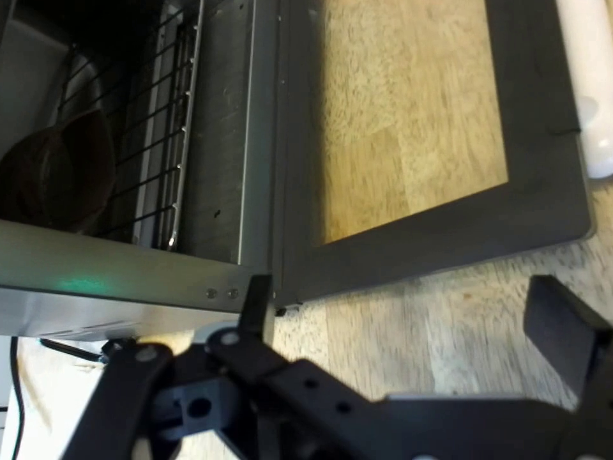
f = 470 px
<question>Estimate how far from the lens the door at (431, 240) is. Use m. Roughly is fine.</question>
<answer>0.20 metres</answer>
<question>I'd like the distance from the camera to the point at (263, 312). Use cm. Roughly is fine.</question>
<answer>13 centimetres</answer>
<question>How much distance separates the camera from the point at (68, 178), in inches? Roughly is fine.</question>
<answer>13 inches</answer>
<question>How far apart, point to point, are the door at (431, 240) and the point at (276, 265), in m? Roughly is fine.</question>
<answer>0.11 metres</answer>
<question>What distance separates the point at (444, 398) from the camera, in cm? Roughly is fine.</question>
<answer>10 centimetres</answer>
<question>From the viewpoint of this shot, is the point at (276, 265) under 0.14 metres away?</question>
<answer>no</answer>
